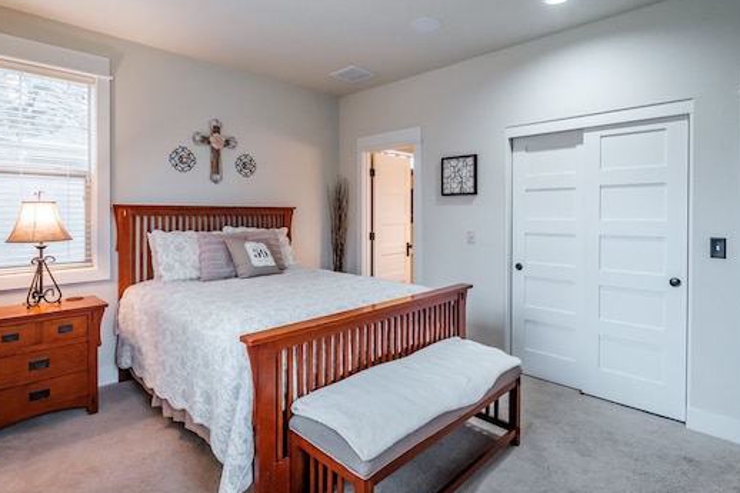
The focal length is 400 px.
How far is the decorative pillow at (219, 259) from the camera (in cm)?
312.9
